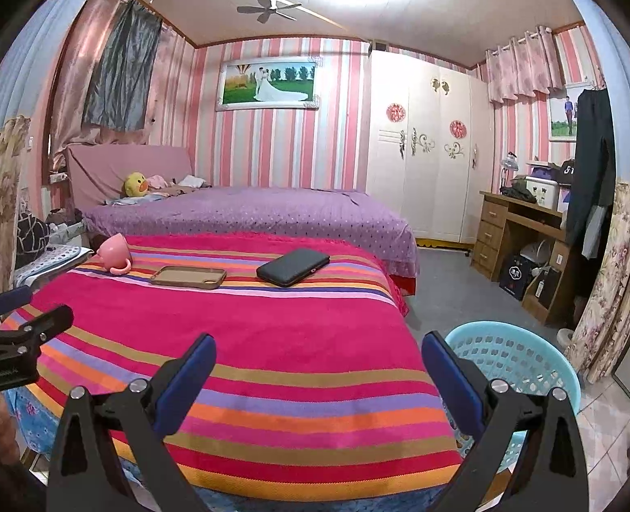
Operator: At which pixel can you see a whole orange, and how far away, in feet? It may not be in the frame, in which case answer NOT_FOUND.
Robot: NOT_FOUND
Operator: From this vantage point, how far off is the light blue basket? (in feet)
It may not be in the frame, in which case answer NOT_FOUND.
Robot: 1.0
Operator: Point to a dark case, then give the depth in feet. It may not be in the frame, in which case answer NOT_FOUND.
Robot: (293, 266), 1.6 ft
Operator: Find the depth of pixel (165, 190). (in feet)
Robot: 6.7
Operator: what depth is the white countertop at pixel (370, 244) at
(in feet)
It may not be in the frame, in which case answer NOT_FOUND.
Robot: NOT_FOUND
